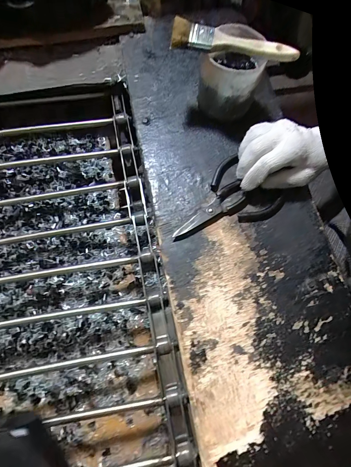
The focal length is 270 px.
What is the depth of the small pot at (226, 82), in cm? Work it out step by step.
Opposite edges: (246, 25), (212, 118)
Real size parallel to the image plane ~ 14.6 cm
Apparent size = sqrt((246 - 212)**2 + (118 - 25)**2) = 99 px
Depth = focal length * real size / apparent size = 270 * 14.6 / 99 = 39.8 cm
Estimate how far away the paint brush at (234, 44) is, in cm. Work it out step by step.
Opposite edges: (172, 33), (298, 50)
Real size parallel to the image plane ~ 16.4 cm
Apparent size = sqrt((298 - 172)**2 + (50 - 33)**2) = 127 px
Depth = focal length * real size / apparent size = 270 * 16.4 / 127 = 34.9 cm
